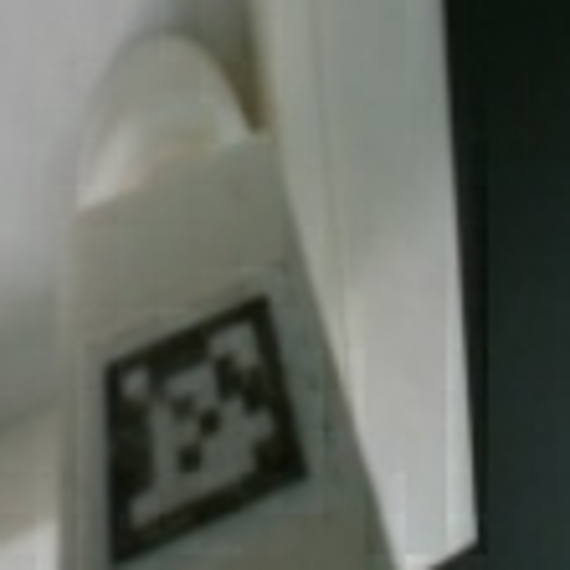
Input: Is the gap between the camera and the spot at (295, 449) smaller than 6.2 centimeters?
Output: No.
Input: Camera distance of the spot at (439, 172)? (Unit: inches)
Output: 5.4 inches.
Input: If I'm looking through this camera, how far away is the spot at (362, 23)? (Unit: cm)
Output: 12.8 centimeters.
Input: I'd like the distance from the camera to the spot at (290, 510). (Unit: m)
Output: 0.080 meters.
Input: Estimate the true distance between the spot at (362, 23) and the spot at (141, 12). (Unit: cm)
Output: 4.2 centimeters.
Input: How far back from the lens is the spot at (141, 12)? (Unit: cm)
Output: 14.5 centimeters.
